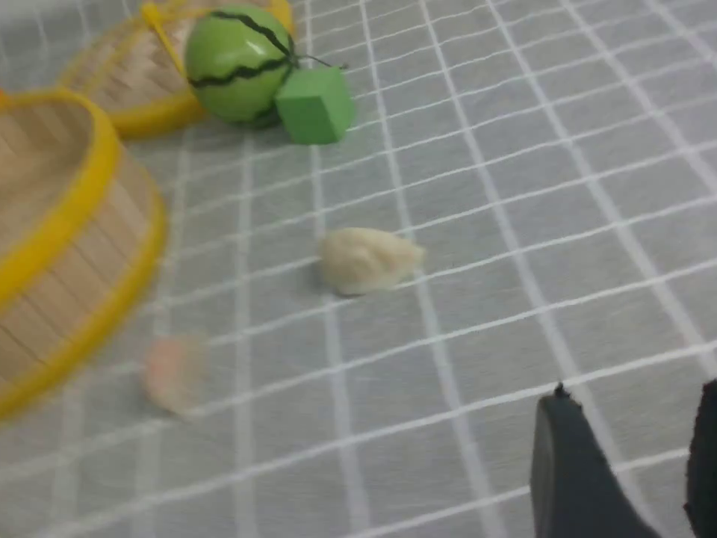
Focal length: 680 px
I'm wondering whether the cream dumpling is less wide than 2 cm. No
The cream dumpling is how far from the camera? No need to be exact. 32 cm
How long is the cream dumpling? No need to be exact. 5 cm
